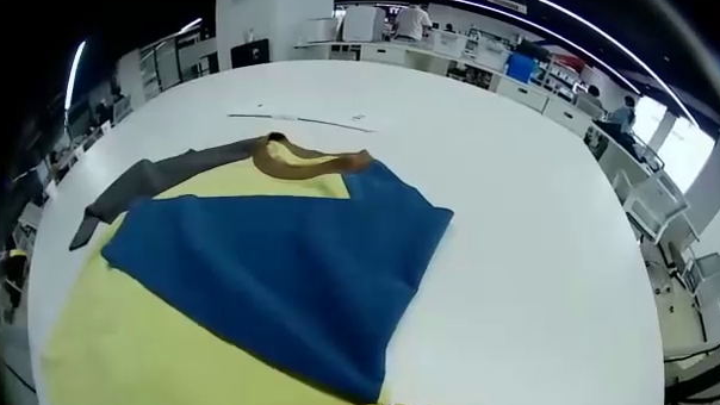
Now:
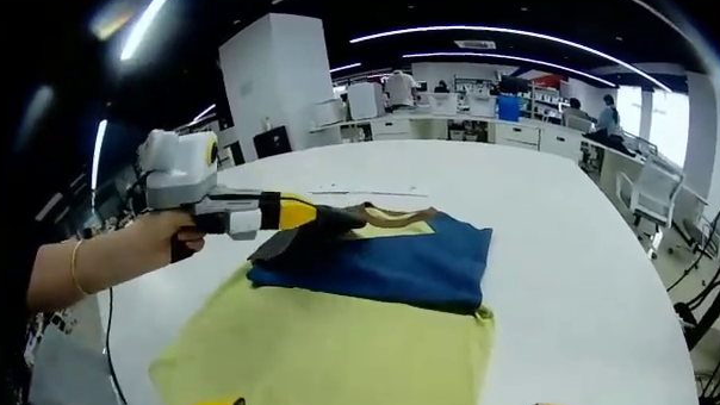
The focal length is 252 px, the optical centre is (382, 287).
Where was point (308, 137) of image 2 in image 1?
[291, 52]
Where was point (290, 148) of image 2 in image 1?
[268, 61]
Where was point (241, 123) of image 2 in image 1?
[223, 34]
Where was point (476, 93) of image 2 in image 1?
[488, 43]
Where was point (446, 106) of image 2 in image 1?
[451, 47]
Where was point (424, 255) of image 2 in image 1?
[314, 248]
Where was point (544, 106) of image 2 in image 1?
[557, 81]
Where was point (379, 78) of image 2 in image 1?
[389, 7]
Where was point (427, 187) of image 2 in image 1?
[380, 121]
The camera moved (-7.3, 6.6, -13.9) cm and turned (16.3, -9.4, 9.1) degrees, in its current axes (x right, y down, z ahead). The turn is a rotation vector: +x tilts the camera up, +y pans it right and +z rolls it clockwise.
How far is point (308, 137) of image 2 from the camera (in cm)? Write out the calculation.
Match in image 1: (291, 52)
Lens distortion: too large to triangulate
Depth by eye ≈ 249.9 cm
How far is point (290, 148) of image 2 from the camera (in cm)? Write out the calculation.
Match in image 1: (268, 61)
Lens distortion: too large to triangulate
Depth by eye ≈ 239.7 cm
